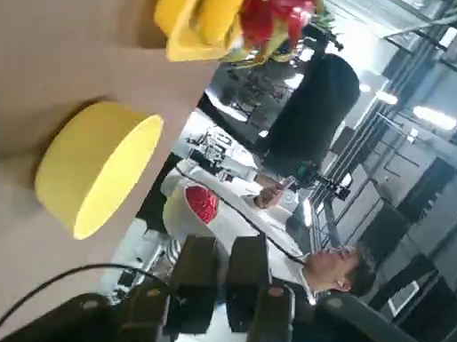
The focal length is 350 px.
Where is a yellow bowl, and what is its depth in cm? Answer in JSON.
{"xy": [96, 158], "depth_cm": 23.5}
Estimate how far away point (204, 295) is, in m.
0.11
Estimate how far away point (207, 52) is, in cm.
38.7
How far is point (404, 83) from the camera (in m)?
6.23
